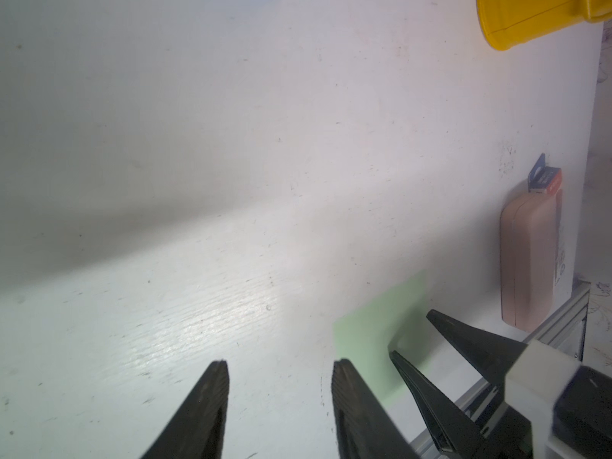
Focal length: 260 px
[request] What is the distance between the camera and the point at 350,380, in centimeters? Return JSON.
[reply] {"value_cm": 8}
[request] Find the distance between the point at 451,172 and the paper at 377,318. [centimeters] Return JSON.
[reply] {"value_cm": 15}
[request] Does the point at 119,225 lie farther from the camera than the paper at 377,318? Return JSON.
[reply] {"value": false}
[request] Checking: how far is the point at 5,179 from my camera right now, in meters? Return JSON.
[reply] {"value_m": 0.10}
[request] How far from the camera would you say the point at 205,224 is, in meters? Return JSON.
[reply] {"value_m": 0.15}
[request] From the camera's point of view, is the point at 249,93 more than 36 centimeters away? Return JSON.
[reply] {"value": false}
